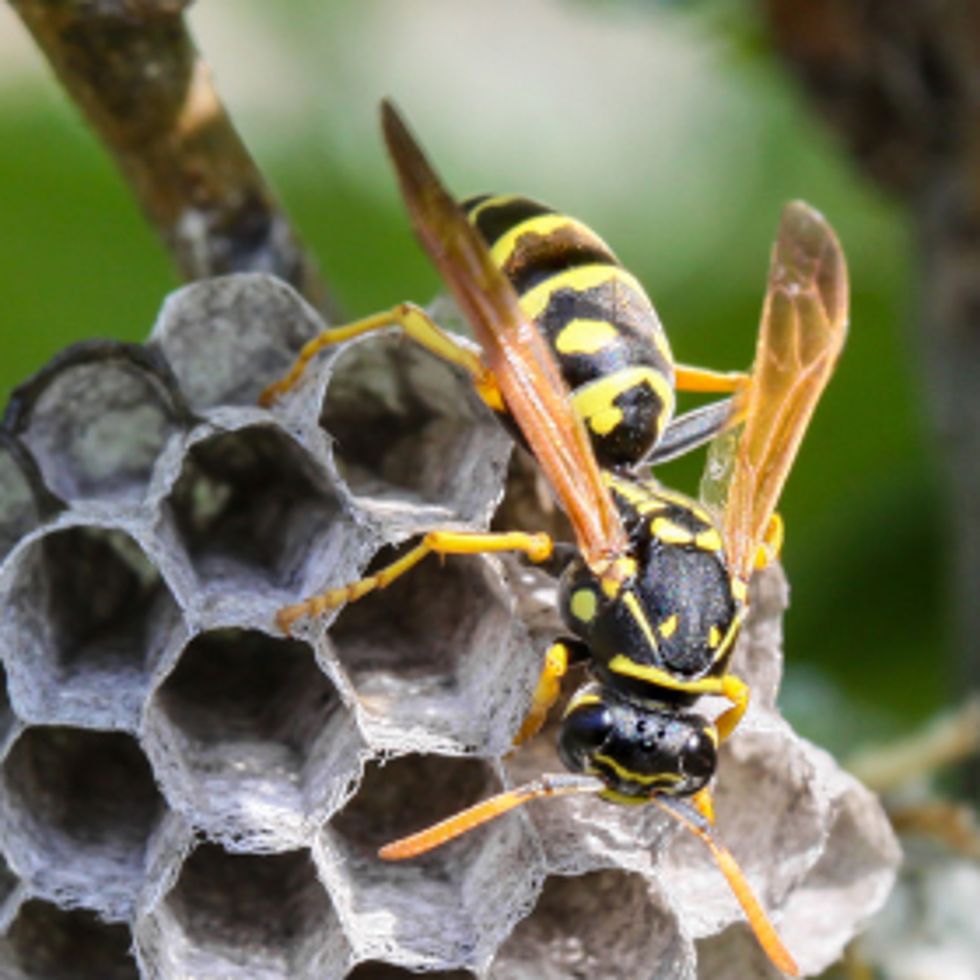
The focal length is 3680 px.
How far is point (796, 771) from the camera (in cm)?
8.9
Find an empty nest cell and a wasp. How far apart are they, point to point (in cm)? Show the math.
Empty nest cell: pixel (439, 880), depth ≈ 8.9 cm
Wasp: pixel (607, 488), depth ≈ 9.2 cm
Gap in the image plane ≈ 1.0 cm
Depth gap = 9.2 − 8.9 = 0.3 cm
Distance = √(gap in the image plane² + depth gap²) = √(1.0² + 0.3²) = 1.0 cm
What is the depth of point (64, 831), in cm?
8.7
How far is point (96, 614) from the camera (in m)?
0.090
